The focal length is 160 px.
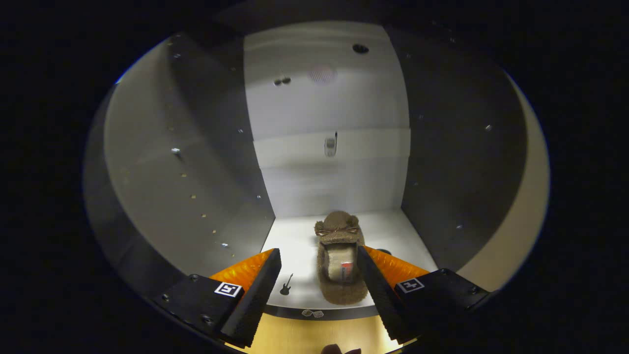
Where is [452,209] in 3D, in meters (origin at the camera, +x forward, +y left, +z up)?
(0.178, -0.205, -0.045)

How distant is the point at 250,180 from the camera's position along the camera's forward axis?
309mm

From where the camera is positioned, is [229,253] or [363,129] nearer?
[229,253]

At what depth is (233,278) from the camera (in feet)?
0.26

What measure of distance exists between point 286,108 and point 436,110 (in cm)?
28.0

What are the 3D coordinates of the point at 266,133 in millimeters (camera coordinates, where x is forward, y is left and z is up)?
(318, 110, 121)

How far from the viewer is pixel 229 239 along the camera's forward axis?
0.21 m

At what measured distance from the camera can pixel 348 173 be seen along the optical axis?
13.75 inches

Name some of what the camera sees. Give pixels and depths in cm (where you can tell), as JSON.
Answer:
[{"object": "fuzzy slipper", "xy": [340, 260]}, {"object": "smooth-walled shoe cabinet", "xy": [324, 123], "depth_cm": 30.2}]

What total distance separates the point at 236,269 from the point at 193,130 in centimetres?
19.8

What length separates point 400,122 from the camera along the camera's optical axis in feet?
0.94

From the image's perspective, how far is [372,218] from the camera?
0.36 meters

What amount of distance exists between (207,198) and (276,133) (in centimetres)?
20.8

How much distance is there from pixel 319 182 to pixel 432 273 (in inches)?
12.32

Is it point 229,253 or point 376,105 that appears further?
point 376,105

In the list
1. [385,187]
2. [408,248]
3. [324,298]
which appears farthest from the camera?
[385,187]

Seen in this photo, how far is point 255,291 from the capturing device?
0.07 metres

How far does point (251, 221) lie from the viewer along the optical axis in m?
0.29
